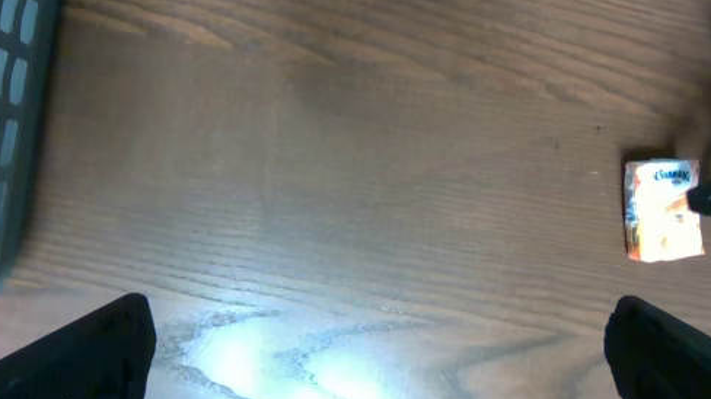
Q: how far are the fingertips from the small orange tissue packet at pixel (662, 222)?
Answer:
Measured at the fingertips, my distance to the small orange tissue packet at pixel (662, 222) is 32.9 cm.
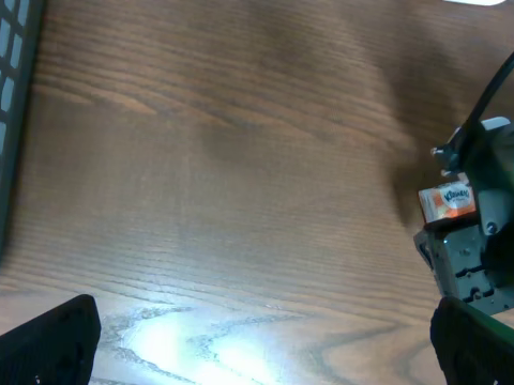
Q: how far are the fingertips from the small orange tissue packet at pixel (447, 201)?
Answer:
Measured at the fingertips, my distance to the small orange tissue packet at pixel (447, 201) is 30.9 cm.
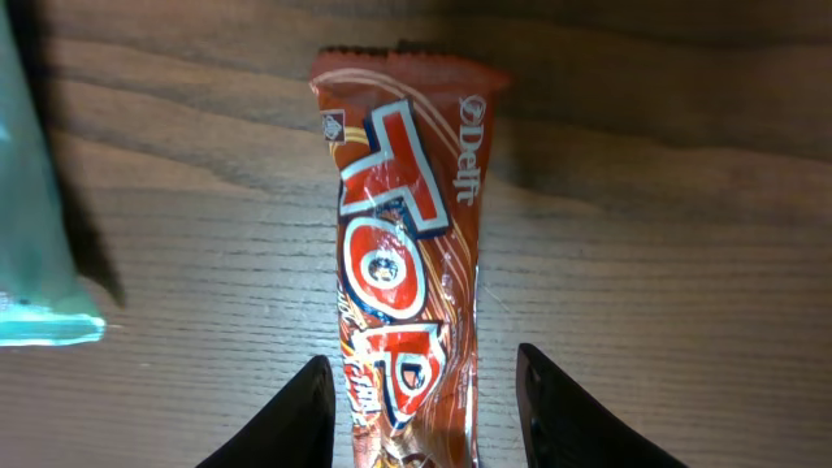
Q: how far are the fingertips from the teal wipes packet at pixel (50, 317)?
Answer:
Measured at the fingertips, my distance to the teal wipes packet at pixel (50, 317) is 11.5 cm.
